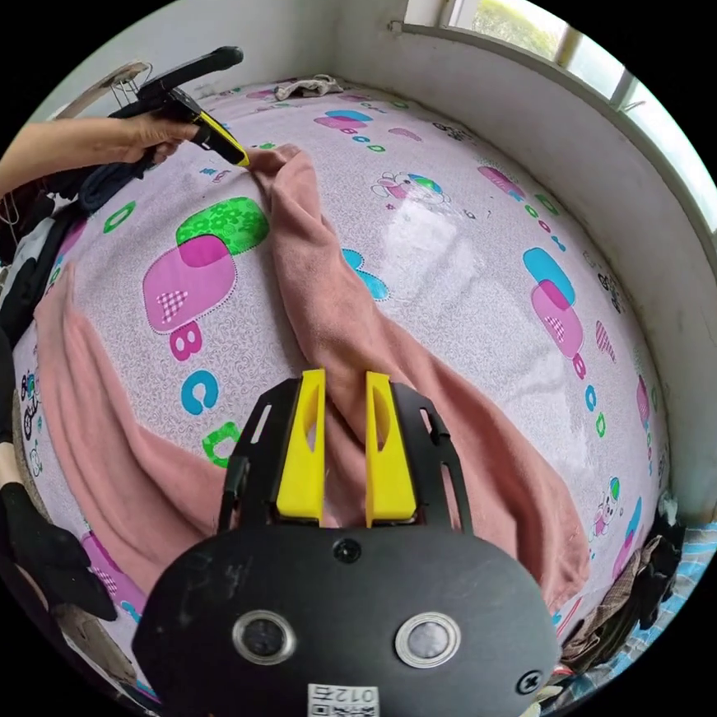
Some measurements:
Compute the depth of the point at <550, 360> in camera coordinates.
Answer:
440 mm
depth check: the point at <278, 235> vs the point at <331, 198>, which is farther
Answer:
the point at <331, 198>
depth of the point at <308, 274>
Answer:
336 mm
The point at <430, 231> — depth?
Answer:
498 mm
